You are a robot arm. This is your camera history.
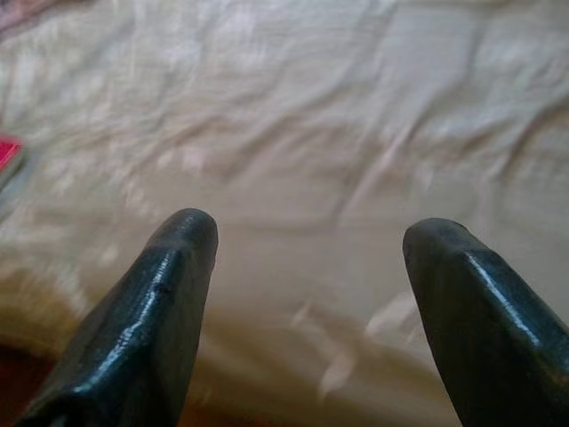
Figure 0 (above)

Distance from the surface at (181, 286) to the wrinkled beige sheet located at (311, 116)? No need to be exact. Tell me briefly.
434 millimetres or so.
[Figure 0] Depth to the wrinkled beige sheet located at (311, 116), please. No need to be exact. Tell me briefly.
Looks like 474 millimetres.
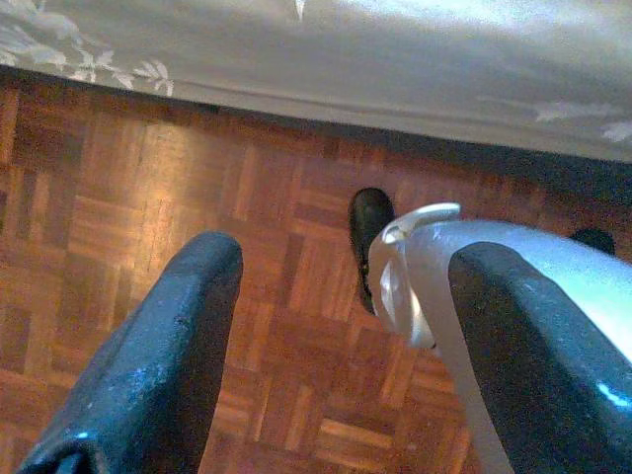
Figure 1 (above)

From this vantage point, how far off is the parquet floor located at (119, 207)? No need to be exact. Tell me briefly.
696 millimetres, roughly.
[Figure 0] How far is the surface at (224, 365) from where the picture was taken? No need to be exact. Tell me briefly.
Its depth is about 374 millimetres.
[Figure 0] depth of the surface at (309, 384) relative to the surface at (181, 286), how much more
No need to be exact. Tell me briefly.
274 millimetres farther.
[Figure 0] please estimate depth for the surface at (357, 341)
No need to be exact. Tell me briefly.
I'd estimate 337 millimetres.
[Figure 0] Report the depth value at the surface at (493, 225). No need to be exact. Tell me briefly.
367 millimetres or so.
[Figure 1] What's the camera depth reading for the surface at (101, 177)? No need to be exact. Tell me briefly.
Somewhere near 690 millimetres.
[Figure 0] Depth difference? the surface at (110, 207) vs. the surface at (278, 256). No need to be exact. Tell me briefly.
I'd say 62 millimetres.
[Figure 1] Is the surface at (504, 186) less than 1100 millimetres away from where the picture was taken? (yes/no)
yes
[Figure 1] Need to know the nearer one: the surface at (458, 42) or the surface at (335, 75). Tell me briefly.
The surface at (458, 42) is nearer the lens.
